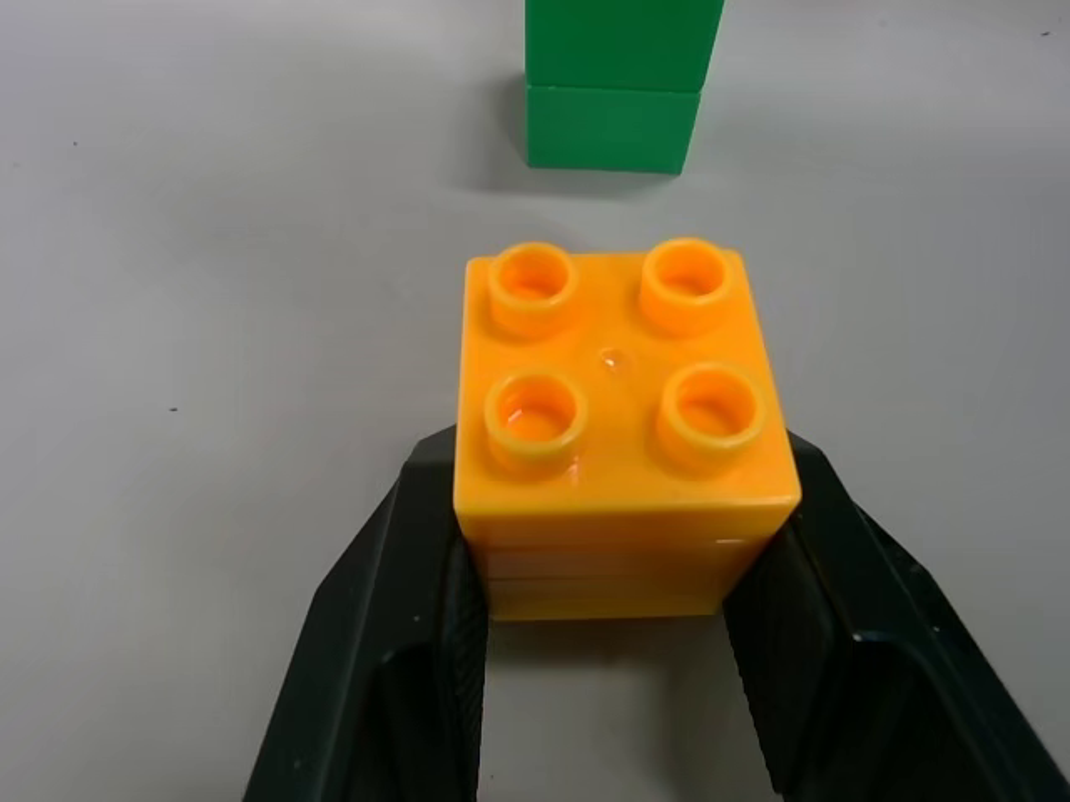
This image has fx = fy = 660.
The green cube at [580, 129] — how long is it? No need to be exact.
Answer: 3 cm
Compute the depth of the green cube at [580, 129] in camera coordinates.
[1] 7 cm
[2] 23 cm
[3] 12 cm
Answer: 3
